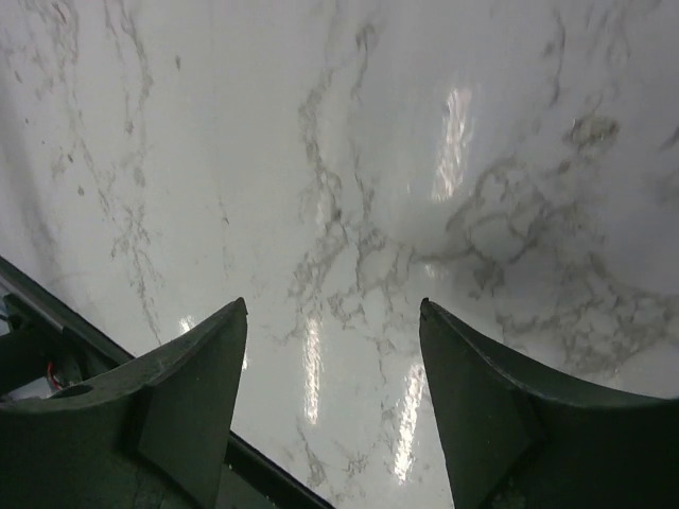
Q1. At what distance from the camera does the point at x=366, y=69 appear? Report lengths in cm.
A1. approximately 14.9 centimetres

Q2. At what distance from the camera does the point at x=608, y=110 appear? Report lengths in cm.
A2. approximately 11.1 centimetres

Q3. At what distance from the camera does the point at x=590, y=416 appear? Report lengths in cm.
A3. approximately 4.9 centimetres

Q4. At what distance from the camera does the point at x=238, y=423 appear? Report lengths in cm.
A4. approximately 28.6 centimetres

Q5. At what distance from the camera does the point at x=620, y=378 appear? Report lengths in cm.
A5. approximately 13.0 centimetres

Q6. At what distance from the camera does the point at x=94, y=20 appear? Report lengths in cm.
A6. approximately 23.9 centimetres

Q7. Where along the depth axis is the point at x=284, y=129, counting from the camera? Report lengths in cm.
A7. approximately 18.0 centimetres

